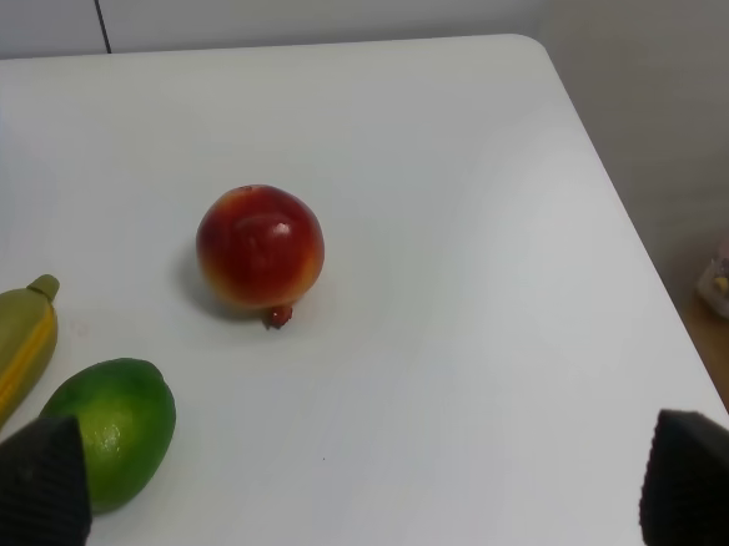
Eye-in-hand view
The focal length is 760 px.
I need to know which is nearer the camera, the surface at <111, 51> or the surface at <197, 443>. Reply in plain English. In this photo, of the surface at <111, 51> and the surface at <197, 443>, the one closer to the camera is the surface at <197, 443>.
From the camera, how far is the surface at <321, 499>? Roughly is fine. Reply in plain English. The camera is separated from the surface at <321, 499> by 41 cm.
What depth would a depth sensor at the camera report for the surface at <567, 340>? Roughly is fine. Reply in plain English. The depth of the surface at <567, 340> is 49 cm.
Is distance camera to the surface at <664, 228> smaller than 60 cm? No.
distance camera the surface at <417, 470>
Roughly is fine. Reply in plain English. The camera's distance to the surface at <417, 470> comes out to 42 cm.
Straight-line distance, the surface at <417, 470> to the surface at <567, 340>? Roughly is fine. Reply in plain English. The 3D distance between the surface at <417, 470> and the surface at <567, 340> comes to 14 cm.
